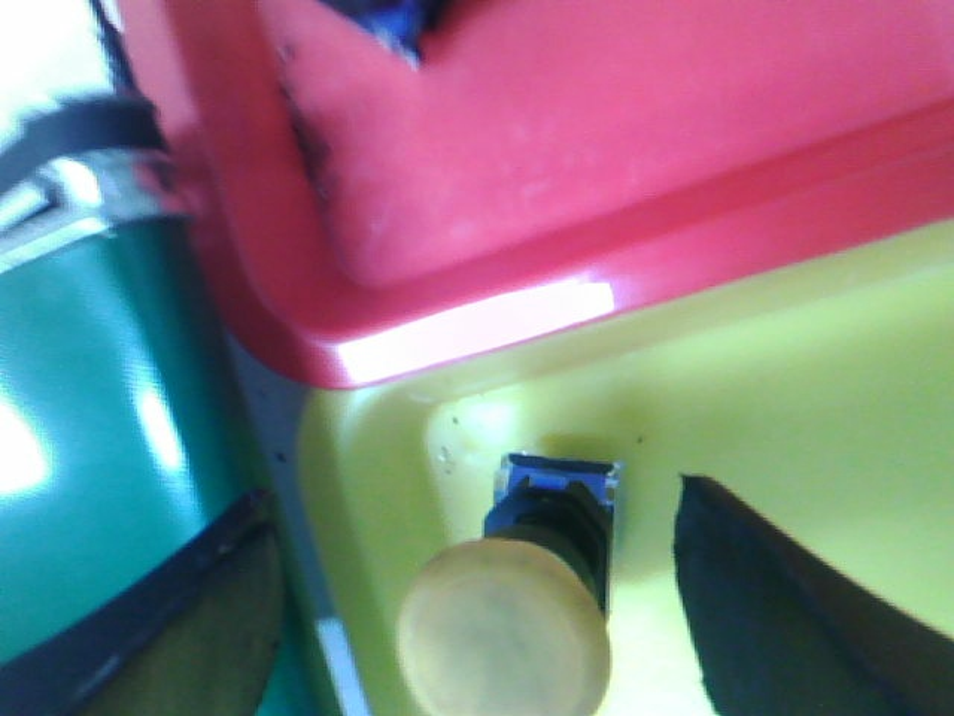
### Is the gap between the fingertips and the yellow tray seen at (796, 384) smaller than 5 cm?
no

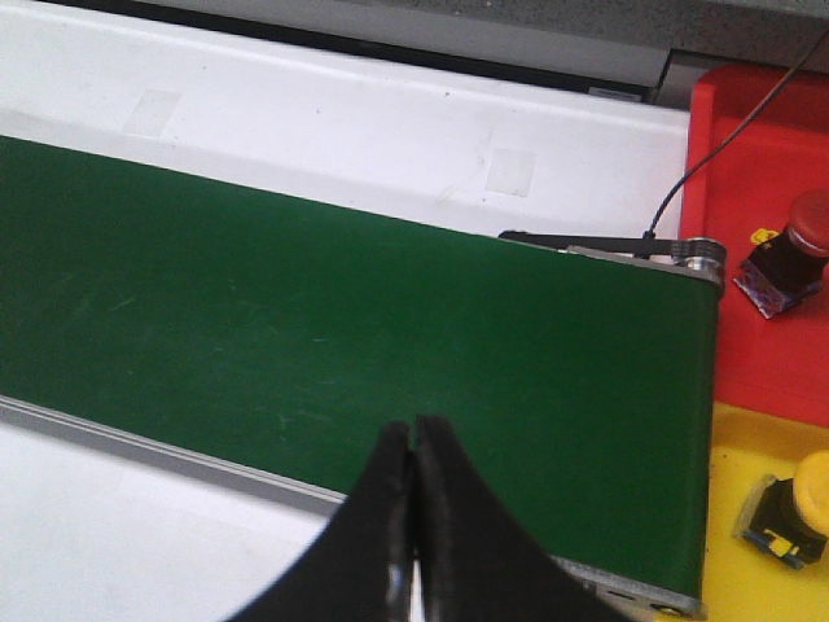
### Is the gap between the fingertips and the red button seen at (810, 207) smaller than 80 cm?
yes

